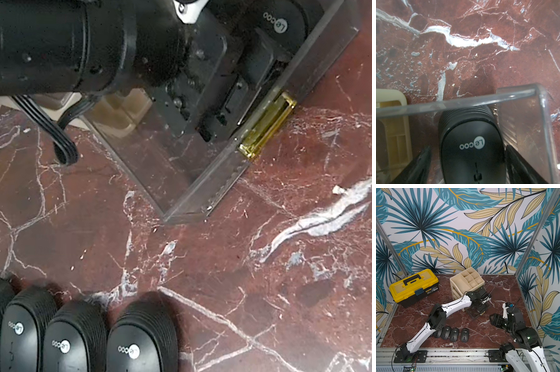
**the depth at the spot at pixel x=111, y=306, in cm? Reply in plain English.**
Around 39.6 cm.

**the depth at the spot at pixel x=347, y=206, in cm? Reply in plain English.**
Around 28.9 cm.

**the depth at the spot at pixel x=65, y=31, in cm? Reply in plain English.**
Around 18.4 cm.

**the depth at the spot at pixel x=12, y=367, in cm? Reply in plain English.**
Around 41.8 cm.

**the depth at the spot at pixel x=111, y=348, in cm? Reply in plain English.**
Around 35.6 cm.

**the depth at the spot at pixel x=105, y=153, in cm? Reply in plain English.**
Around 42.1 cm.

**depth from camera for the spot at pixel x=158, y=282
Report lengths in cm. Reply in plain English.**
Close to 37.2 cm.

